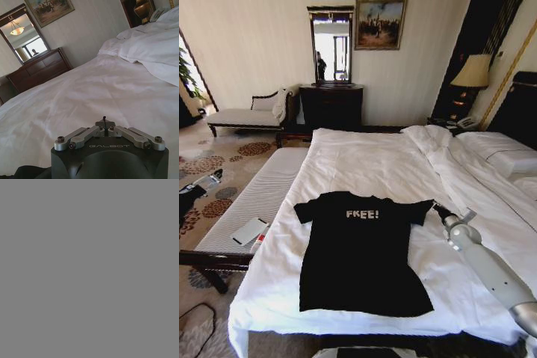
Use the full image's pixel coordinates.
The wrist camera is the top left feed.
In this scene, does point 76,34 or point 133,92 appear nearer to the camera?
point 133,92

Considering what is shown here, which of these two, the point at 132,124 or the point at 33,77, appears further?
the point at 33,77

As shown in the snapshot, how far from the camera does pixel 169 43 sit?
0.381 m

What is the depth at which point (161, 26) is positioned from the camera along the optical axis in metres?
0.679

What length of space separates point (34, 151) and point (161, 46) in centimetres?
46.7

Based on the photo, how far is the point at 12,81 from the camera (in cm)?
289.7

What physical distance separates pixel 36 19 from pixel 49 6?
389 mm

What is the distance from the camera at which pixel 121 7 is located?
3088mm

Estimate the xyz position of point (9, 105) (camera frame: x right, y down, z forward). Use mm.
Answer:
(-638, 127, 1194)

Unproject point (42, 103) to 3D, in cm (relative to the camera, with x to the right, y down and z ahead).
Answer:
(-24.2, 7.2, 76.4)

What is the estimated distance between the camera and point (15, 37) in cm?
307.7

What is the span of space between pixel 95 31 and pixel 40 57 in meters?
1.307

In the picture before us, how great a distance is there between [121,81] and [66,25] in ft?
9.727

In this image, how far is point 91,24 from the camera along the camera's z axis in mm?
3151

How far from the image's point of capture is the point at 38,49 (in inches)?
125.46

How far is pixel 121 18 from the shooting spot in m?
3.153
